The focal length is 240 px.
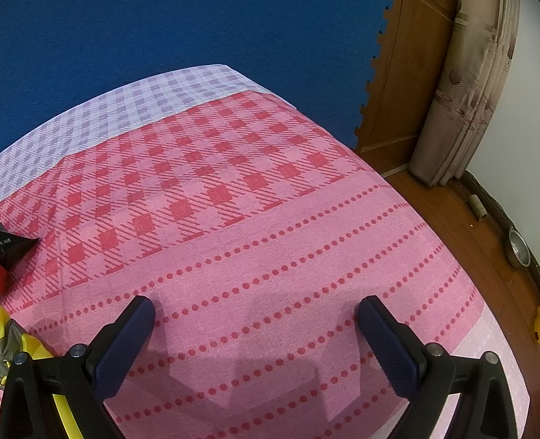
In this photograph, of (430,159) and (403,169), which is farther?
(403,169)

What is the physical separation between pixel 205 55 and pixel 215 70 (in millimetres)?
51

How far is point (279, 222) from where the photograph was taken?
5.44 inches

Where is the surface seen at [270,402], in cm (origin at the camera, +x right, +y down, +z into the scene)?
(0.1, 7.7, 8.1)

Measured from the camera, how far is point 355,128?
59.8 centimetres

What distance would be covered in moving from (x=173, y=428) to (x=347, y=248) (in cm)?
12.7

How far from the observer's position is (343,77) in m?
0.445

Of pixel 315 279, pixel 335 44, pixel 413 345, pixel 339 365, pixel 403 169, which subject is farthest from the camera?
pixel 403 169

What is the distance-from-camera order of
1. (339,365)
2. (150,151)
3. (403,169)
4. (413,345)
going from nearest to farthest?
(413,345) → (339,365) → (150,151) → (403,169)

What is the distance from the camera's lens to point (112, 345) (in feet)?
0.206

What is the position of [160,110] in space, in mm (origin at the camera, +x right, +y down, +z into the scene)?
(-119, -122, 227)

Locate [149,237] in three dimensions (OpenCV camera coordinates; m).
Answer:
(-0.070, 0.010, 0.128)

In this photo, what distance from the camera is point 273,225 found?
0.449 feet

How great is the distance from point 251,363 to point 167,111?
24.3 centimetres

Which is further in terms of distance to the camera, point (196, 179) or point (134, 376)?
point (196, 179)

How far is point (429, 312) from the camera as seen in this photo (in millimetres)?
106

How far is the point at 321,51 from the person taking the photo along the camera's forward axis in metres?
0.377

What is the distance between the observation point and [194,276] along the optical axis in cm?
11.6

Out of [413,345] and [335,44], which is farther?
[335,44]

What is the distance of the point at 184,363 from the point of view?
0.089 meters

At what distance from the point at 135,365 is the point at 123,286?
0.044 meters

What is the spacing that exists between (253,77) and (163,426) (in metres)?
0.453

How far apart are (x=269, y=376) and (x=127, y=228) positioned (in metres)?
0.117
